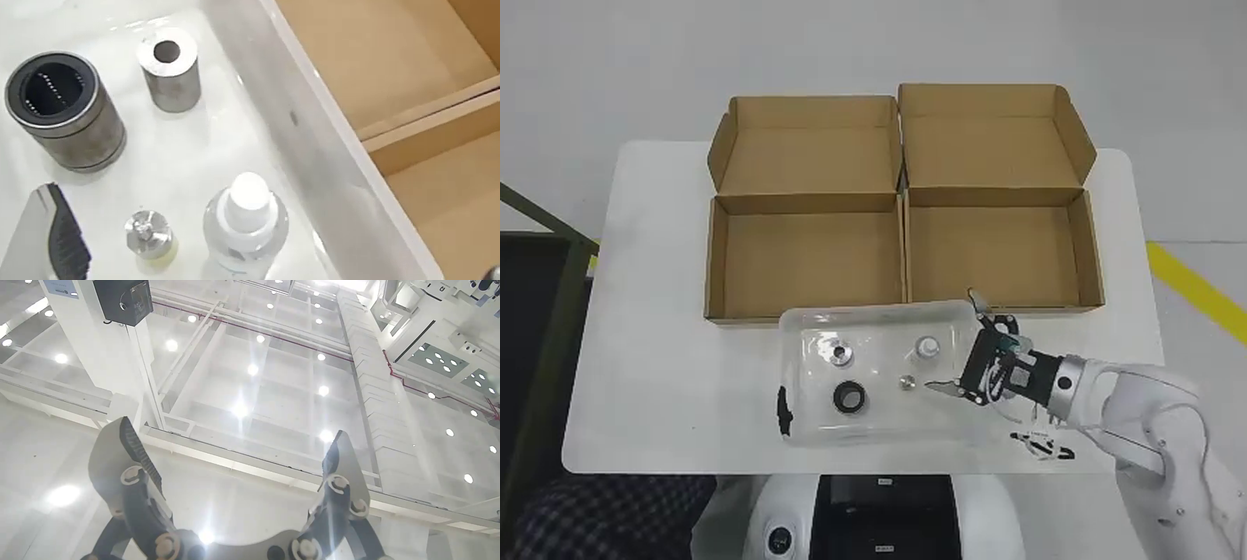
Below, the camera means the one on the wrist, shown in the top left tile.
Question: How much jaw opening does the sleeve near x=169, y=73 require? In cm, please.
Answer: 3.5 cm

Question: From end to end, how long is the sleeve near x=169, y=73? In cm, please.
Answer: 5.7 cm

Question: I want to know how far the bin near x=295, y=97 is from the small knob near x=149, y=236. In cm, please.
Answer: 11.3 cm

